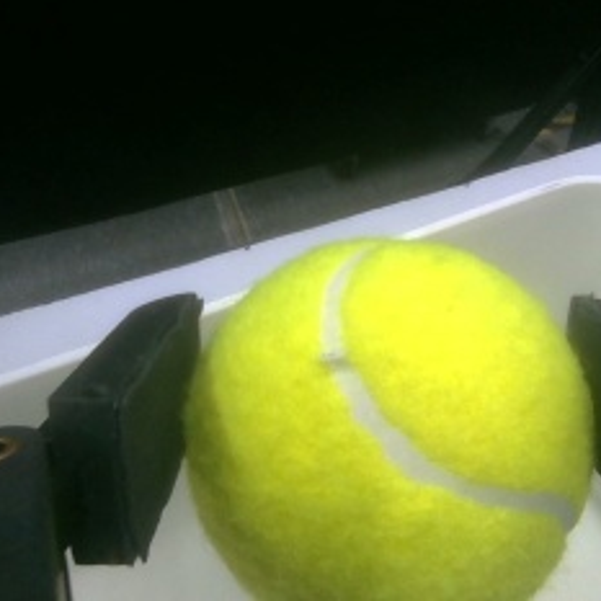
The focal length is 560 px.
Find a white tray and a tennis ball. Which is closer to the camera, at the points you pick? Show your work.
White tray: at (558, 225), depth ≈ 16.0 cm
Tennis ball: at (390, 419), depth ≈ 7.1 cm
Comparison: 7.1 < 16.0
Closer: tennis ball
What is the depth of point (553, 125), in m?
1.53
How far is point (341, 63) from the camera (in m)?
1.09
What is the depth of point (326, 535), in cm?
7.1
